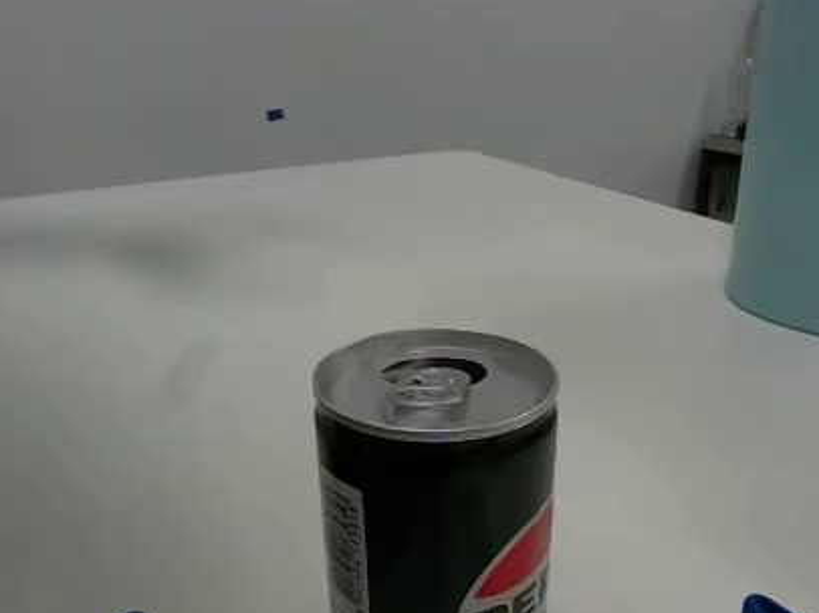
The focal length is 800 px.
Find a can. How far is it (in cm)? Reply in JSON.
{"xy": [440, 559], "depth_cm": 15.8}
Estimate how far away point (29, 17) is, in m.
1.154
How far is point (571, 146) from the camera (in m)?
1.733
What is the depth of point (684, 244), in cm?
63.6
